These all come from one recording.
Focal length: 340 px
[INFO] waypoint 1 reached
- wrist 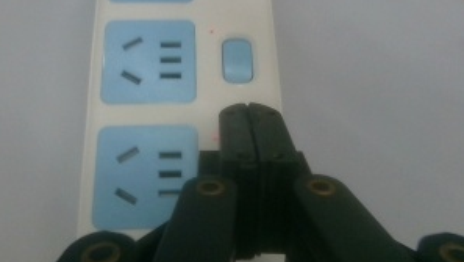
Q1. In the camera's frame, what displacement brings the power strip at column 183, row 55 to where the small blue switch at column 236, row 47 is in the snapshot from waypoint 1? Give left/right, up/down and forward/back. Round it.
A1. Right: 2 cm; up: 0 cm; forward: 0 cm.

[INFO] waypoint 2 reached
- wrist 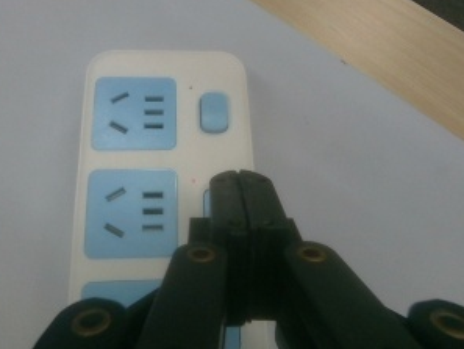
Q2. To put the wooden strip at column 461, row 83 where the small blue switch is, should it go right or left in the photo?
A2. Left.

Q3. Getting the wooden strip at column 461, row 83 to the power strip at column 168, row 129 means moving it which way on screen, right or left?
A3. Left.

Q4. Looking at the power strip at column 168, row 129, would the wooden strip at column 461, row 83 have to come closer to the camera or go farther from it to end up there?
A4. Closer.

